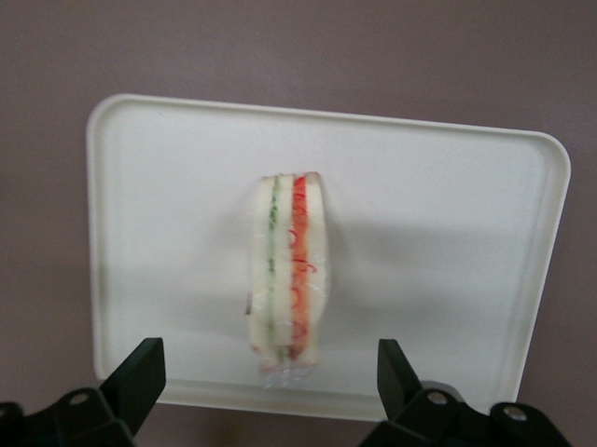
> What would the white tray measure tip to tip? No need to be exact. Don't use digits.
Fifteen inches
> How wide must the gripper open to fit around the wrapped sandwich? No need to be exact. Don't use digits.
Two inches
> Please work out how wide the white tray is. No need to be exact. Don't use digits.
Eleven inches
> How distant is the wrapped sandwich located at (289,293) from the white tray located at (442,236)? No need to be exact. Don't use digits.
Six inches
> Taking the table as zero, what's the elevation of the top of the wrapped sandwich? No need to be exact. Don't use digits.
Four inches
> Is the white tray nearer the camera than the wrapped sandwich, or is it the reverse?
The wrapped sandwich
